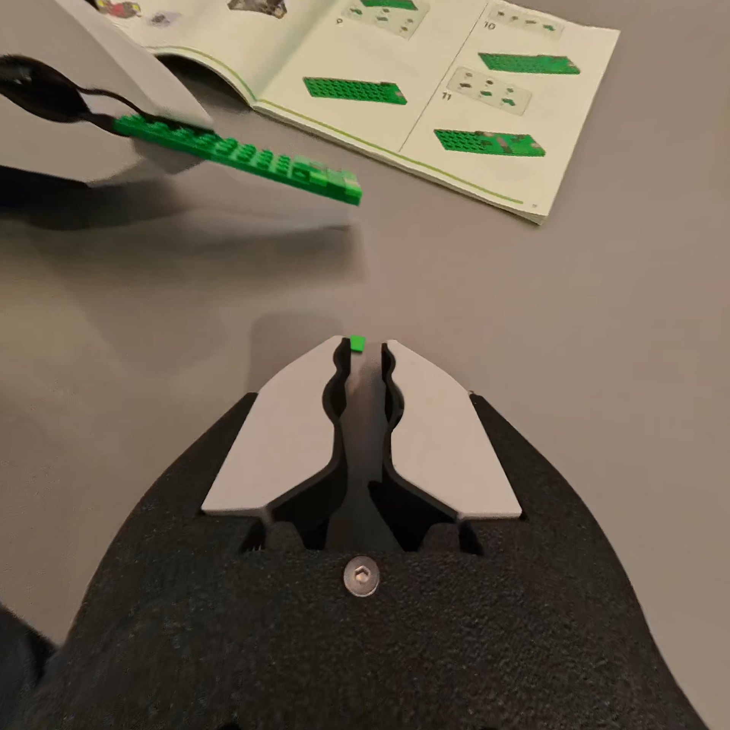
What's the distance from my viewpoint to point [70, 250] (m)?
Looks like 0.172 metres.

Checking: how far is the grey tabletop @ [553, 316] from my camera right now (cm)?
It's about 16.6 centimetres away.

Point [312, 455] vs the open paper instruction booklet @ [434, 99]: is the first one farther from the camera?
nope

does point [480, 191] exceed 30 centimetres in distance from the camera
nope

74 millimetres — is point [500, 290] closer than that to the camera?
nope

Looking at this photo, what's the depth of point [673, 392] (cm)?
Roughly 15.5 centimetres.

